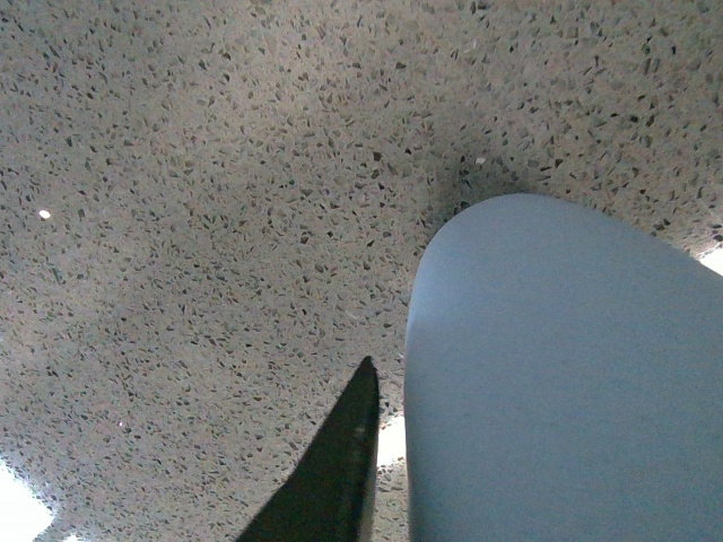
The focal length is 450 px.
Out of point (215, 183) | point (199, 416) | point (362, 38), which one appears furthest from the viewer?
point (199, 416)

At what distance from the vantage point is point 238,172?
153 millimetres

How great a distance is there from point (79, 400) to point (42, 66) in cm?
13.3

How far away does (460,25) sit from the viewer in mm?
129

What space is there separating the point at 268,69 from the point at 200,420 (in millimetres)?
137

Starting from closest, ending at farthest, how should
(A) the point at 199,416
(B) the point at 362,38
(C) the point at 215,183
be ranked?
(B) the point at 362,38
(C) the point at 215,183
(A) the point at 199,416

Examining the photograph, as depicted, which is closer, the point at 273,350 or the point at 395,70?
the point at 395,70

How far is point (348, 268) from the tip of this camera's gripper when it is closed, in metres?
0.06

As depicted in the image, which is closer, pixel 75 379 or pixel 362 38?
pixel 362 38

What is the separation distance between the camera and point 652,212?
134 millimetres

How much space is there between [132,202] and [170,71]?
0.05m

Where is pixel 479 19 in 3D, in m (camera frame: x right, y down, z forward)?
(0.034, -0.074, 0.128)

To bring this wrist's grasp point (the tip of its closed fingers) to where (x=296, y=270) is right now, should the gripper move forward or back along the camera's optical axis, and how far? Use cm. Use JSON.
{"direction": "forward", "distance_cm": 5.8}

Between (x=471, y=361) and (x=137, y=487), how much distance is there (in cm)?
19.2

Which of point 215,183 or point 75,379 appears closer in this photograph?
point 215,183

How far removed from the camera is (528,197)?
0.13 meters

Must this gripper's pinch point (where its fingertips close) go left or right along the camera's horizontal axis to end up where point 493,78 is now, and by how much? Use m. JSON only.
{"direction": "right", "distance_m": 0.030}

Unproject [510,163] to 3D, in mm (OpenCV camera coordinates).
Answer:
(45, -35, 137)

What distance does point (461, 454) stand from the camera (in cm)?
6.7

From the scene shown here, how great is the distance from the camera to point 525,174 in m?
0.14

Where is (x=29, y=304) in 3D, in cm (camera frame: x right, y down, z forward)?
(-13.6, 1.1, 18.4)

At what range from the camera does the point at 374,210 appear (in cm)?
14.9

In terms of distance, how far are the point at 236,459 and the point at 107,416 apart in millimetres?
60

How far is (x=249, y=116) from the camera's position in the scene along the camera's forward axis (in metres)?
0.15

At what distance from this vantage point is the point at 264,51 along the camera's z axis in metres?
0.14

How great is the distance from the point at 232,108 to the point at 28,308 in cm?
12.3

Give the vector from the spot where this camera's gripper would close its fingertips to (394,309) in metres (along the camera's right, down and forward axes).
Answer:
(0.003, -0.010, 0.056)
